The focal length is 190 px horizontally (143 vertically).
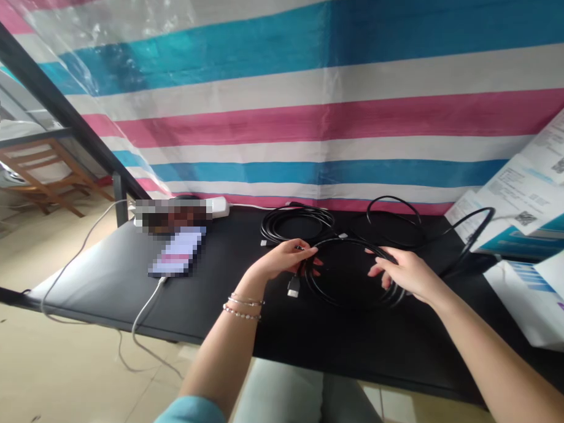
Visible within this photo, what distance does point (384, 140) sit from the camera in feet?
1.168

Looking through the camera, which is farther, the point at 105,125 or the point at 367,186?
the point at 105,125

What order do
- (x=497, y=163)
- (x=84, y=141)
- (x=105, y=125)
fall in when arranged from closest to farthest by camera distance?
1. (x=497, y=163)
2. (x=84, y=141)
3. (x=105, y=125)

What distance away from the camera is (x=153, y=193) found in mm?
760

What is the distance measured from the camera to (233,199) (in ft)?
1.822

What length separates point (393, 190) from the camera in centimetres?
44.7

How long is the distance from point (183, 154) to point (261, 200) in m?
0.237

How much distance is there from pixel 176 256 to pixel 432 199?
59.6 centimetres

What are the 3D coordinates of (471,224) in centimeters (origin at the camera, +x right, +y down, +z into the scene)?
(36.8, 3.3, 38.3)

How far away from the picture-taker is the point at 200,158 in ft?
1.451

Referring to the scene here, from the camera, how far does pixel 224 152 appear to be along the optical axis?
418 mm

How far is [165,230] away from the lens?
466 mm

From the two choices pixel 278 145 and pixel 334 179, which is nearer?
pixel 278 145

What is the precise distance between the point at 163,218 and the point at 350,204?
0.470m

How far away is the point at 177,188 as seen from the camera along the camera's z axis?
1.888ft

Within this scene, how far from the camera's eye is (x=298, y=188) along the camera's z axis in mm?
475

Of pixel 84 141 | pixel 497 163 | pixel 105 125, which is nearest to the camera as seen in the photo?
pixel 497 163

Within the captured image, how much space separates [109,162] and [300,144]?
1.647ft

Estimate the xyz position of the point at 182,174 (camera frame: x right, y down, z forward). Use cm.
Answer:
(-27.0, -13.1, 51.0)

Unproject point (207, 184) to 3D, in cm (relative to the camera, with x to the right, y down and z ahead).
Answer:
(-20.6, -10.0, 52.8)

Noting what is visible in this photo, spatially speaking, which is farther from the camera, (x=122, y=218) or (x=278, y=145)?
(x=122, y=218)

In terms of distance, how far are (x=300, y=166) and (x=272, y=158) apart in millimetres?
63

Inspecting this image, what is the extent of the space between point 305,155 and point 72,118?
20.15 inches
